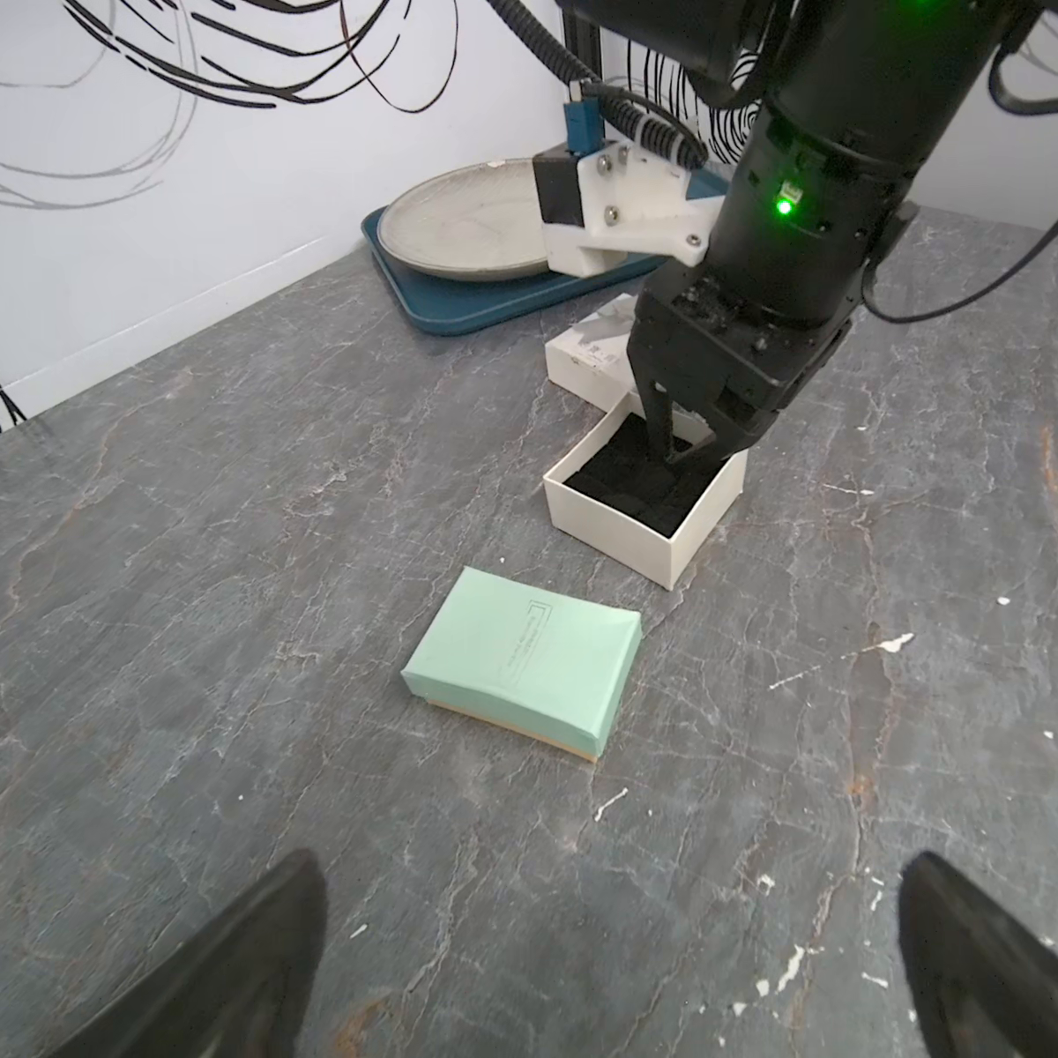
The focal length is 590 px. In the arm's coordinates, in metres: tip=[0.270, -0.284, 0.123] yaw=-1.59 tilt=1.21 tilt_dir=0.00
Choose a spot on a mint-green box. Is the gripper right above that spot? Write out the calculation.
Mint-green box: at (524, 655)
Where the gripper would land: (639, 986)
Error right in the picture ≈ -0.041 m
Error up in the picture ≈ 0.094 m
Picture right, in the arm's axes = (cos(yaw), sin(yaw)) = (cos(-1.59), sin(-1.59)) = (-0.019, -1.000)
Picture up, in the arm's axes = (-sin(yaw), cos(yaw)) = (1.000, -0.019)
Move = error right × picture right + error up × picture up = -0.041 × (-0.019, -1.000) + 0.094 × (1.000, -0.019) = (0.095, 0.039) m
Target = tip + move = (0.270, -0.284) + (0.095, 0.039) = (0.365, -0.245) m
Distance to move = √(0.095² + 0.039²) = 0.103 m
Lined up (within 0.02 m)? 0.103 ≥ 0.02, so no
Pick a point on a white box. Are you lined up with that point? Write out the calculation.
White box: at (623, 538)
Where the gripper would land: (639, 986)
Error right in the picture ≈ -0.002 m
Error up in the picture ≈ 0.158 m
Picture right, in the arm's axes = (cos(yaw), sin(yaw)) = (cos(-1.59), sin(-1.59)) = (-0.019, -1.000)
Picture up, in the arm's axes = (-sin(yaw), cos(yaw)) = (1.000, -0.019)
Move = error right × picture right + error up × picture up = -0.002 × (-0.019, -1.000) + 0.158 × (1.000, -0.019) = (0.158, -0.001) m
Target = tip + move = (0.270, -0.284) + (0.158, -0.001) = (0.428, -0.285) m
Distance to move = √(0.158² + (-0.001)²) = 0.158 m
Lined up (within 0.02 m)? 0.158 ≥ 0.02, so no
